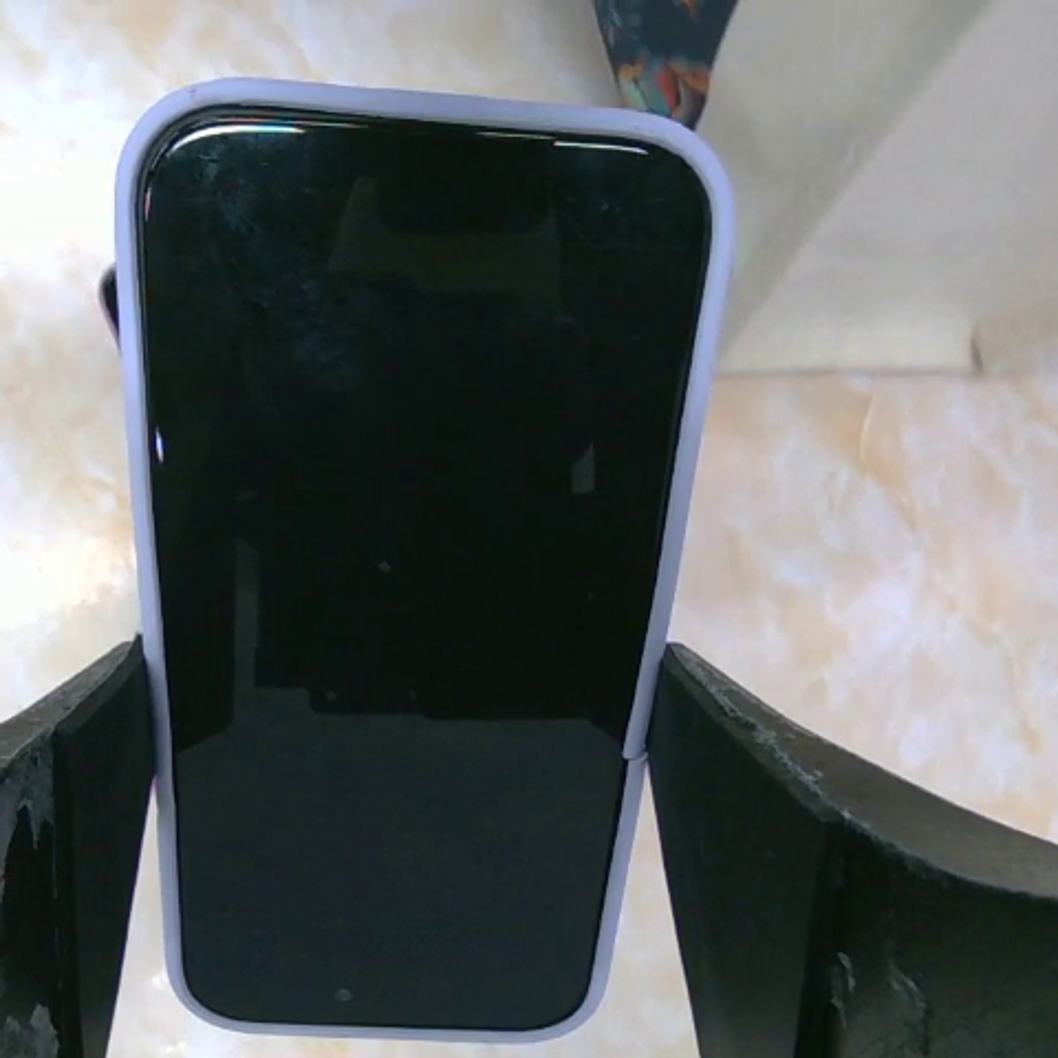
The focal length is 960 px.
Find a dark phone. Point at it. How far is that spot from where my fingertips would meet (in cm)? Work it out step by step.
Where the fingertips would meet: at (409, 667), depth ~ 14.9 cm
Dark phone: at (424, 281), depth ~ 11.5 cm
Ahead = object depth - fingertip depth = 11.5 - 14.9 = -3.4 cm
Right of the fingertips ~ 0.3 cm
Down from the fingertips ~ -5.1 cm
Total distance = sqrt(ahead**2 + right**2 + down**2) = sqrt((-3.4)**2 + 0.3**2 + (-5.1)**2) = 6.1 cm
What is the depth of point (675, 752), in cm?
12.7
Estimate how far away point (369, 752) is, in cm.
14.0
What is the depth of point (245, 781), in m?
0.141
